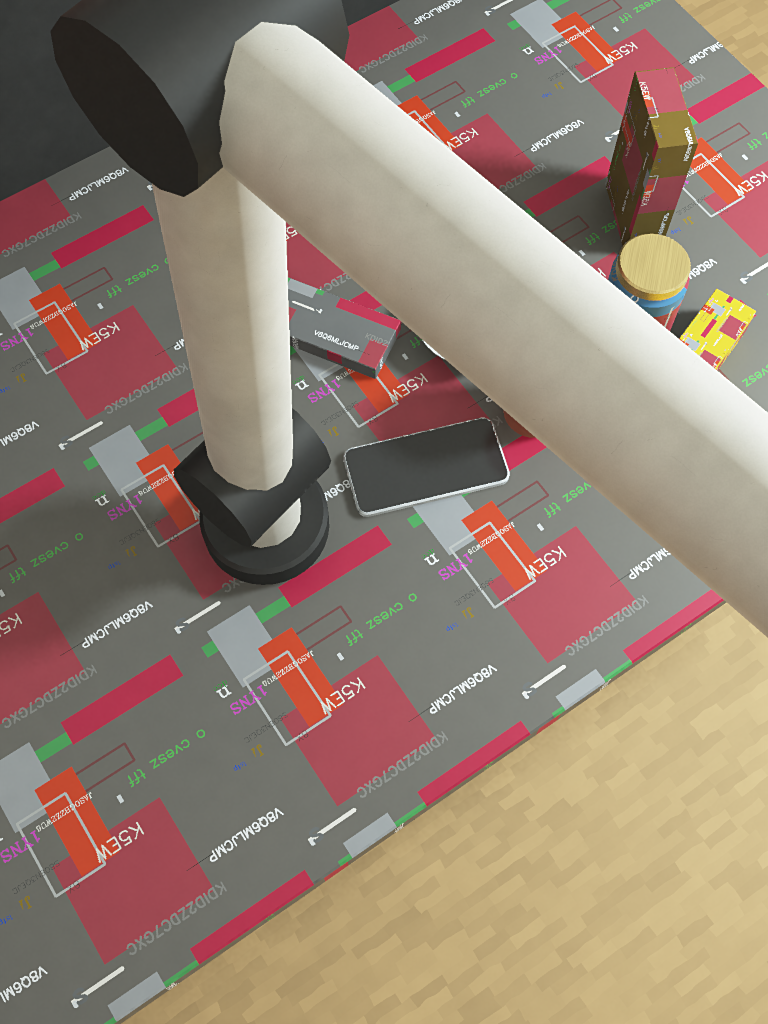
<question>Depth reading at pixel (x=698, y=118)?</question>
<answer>1320 millimeters</answer>
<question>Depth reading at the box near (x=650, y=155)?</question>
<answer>1118 millimeters</answer>
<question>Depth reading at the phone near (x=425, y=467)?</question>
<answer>1136 millimeters</answer>
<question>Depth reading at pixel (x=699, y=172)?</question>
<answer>1289 millimeters</answer>
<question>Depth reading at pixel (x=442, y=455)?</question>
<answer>1141 millimeters</answer>
